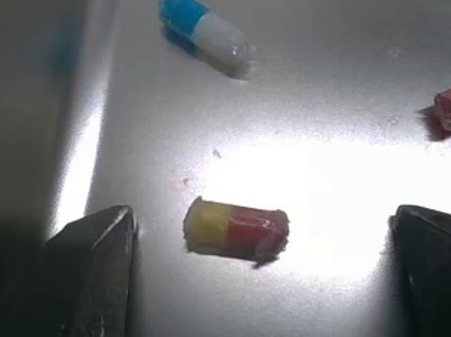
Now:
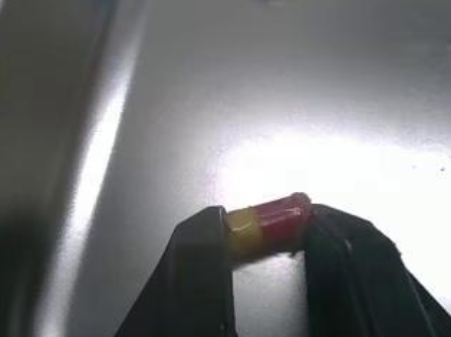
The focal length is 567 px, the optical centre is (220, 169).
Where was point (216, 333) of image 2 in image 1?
on the gripper
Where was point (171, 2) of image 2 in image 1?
[129, 88]
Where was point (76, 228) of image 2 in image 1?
out of view
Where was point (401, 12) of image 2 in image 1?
[366, 82]
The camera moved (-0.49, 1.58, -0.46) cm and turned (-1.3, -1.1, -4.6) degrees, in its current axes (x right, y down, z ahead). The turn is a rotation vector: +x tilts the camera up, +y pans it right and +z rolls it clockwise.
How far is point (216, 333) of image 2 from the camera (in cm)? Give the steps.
Same point in image 1: it moves with the camera, so can't triangulate
Estimated depth: about 6.4 cm
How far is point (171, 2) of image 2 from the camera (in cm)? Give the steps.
Same point in image 1: (129, 88)
Lens distortion: small
With the camera's turn undone = (129, 88) rotated by (1.3, 1.1, 4.6) degrees = (147, 68)
Parallax in y = 68 - 2 = 66 px
Pixels from centre = 68 - 169 = -101 px
Depth = (focal length * move down - pixels from centre * move ahead) / parallax = (567 * 1.58 - (-101) * (-0.46)) / 66 = (895.86 - 46.46) / 66 = 849.4 / 66 = 12.9 cm
